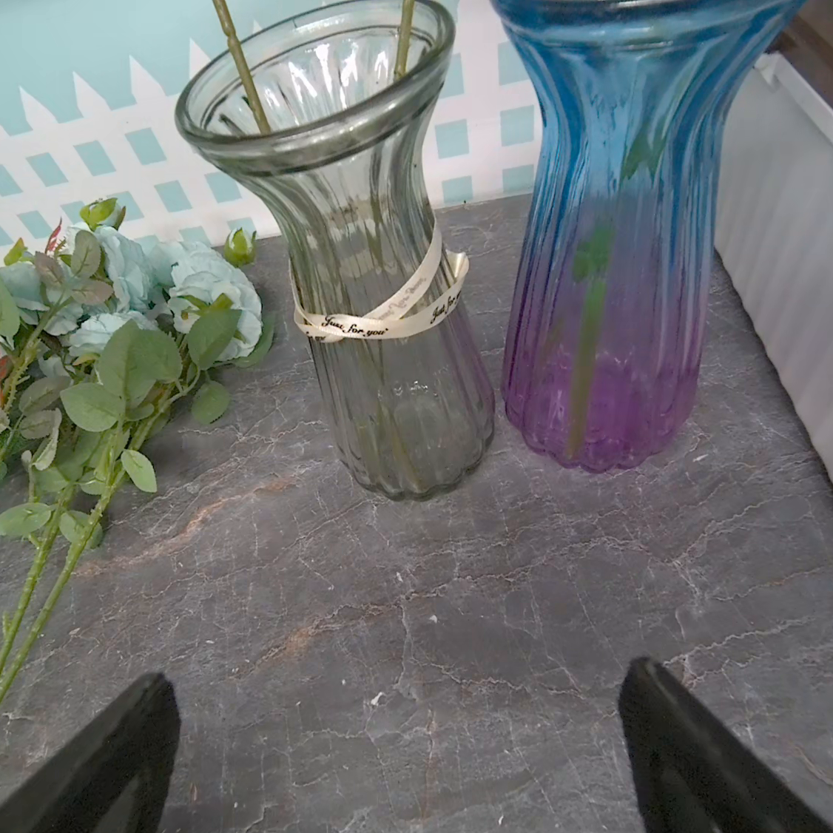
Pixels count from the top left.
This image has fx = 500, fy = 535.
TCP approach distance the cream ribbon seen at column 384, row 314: 14.7 cm
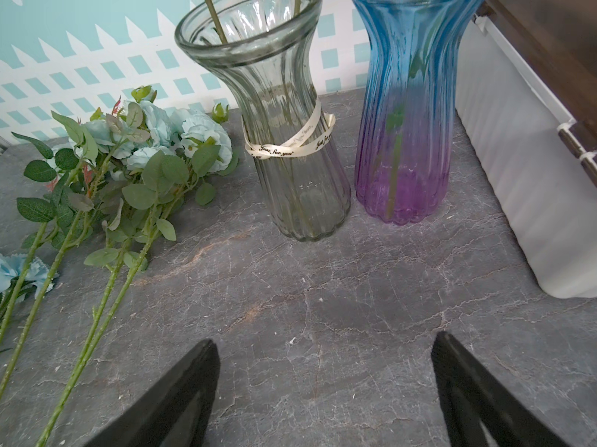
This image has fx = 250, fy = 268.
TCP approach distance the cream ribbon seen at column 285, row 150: 14.6 cm
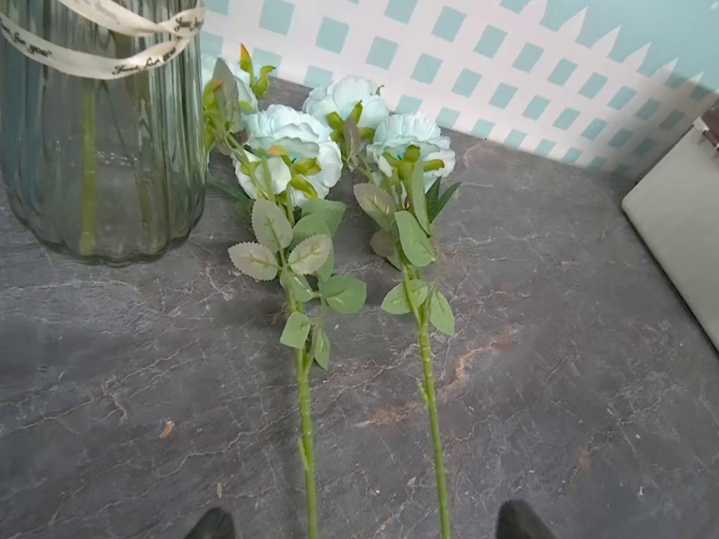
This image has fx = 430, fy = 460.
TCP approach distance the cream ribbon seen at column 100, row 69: 12.5 cm
